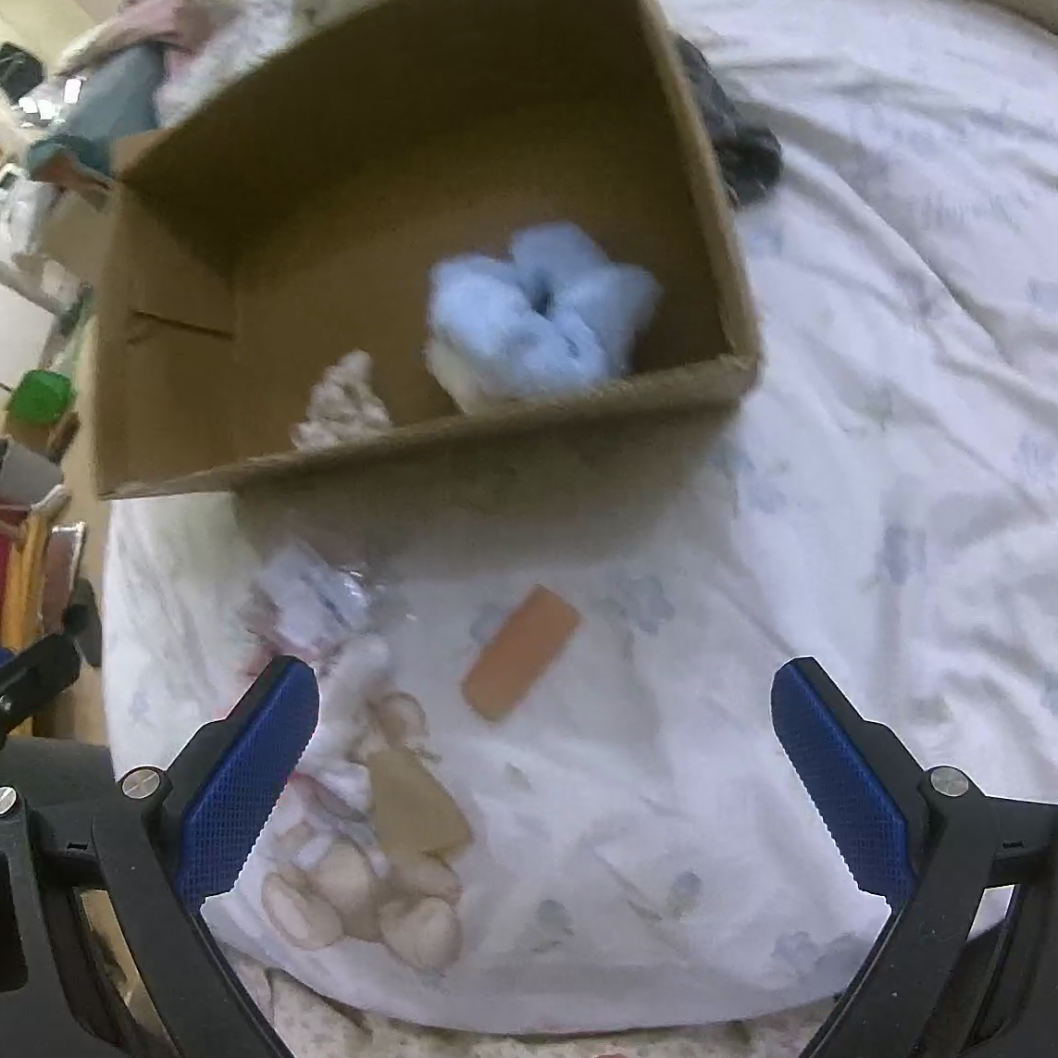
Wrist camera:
If this photo were rotated 90 degrees clockwise, would the tan cylinder near <521, 650> be below or above the crinkled plastic wrapper?
below
If the photo were mistakenly rotated 180 degrees and then flipped left-to-right, which side of centre would the crinkled plastic wrapper be on, right or left?
left
